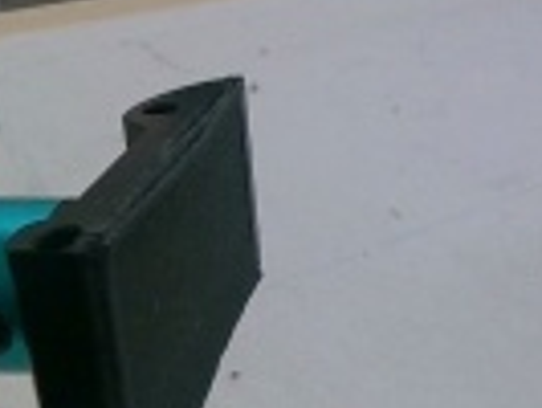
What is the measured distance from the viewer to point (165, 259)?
0.087m

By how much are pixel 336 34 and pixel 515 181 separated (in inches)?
5.40

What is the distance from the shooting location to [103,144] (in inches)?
12.96

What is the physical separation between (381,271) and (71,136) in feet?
0.426

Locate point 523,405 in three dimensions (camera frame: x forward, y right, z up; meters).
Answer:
(0.217, 0.063, -0.050)

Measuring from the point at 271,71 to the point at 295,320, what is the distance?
6.01 inches

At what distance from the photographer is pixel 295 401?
0.736 feet

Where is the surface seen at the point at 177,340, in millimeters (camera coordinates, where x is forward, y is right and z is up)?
(89, -8, -13)

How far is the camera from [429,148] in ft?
1.047

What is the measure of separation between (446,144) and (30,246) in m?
0.260

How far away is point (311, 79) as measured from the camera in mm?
369

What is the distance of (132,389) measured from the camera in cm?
8.0

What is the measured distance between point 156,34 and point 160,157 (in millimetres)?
325

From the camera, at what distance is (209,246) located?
9.6 cm

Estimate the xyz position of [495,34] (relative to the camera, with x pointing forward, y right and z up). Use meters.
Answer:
(0.403, 0.105, 0.080)

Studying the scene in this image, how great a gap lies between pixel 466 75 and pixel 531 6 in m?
0.092

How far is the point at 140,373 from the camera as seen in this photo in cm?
8.2

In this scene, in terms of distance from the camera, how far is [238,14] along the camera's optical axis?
426 millimetres
